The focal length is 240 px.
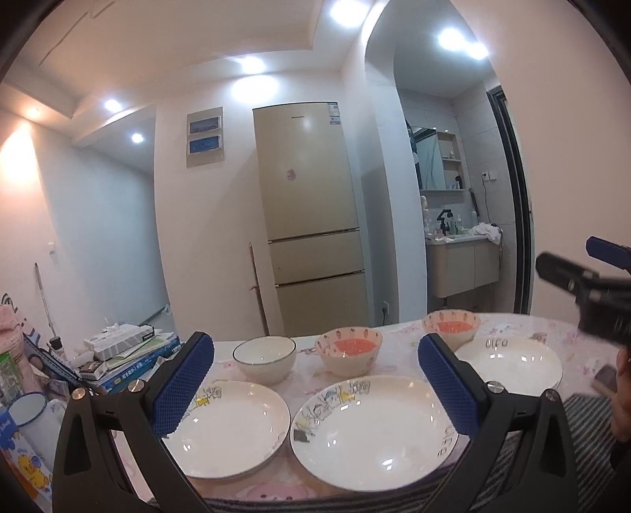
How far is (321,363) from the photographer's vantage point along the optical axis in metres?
0.455

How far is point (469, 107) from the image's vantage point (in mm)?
1682

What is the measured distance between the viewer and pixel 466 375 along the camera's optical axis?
0.223 ft

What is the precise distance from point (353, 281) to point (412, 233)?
1.741 feet

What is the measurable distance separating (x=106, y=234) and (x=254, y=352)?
3052 mm

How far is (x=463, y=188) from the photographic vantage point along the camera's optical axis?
6.524 ft

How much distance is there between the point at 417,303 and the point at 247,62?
2.321 m

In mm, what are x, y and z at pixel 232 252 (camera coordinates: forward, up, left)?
(1753, 84, 614)

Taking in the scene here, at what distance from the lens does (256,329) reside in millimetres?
1810

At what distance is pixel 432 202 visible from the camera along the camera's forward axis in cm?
195.8

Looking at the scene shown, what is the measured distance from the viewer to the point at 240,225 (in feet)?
5.726

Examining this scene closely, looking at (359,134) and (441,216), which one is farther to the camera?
(441,216)

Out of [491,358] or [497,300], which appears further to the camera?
[497,300]

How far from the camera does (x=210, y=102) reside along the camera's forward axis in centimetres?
159.7

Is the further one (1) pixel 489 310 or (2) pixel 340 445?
(1) pixel 489 310

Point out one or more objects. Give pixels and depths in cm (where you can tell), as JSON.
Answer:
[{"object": "table", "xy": [308, 389], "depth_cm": 36.9}, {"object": "plain white bowl", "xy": [264, 359]}, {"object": "washbasin cabinet", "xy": [462, 264], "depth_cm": 158.4}, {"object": "beige fridge", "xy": [312, 221], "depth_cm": 132.6}]

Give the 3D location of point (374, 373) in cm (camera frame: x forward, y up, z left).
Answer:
(38.7, -19.3, -10.6)

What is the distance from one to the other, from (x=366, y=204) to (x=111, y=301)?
303.3 cm
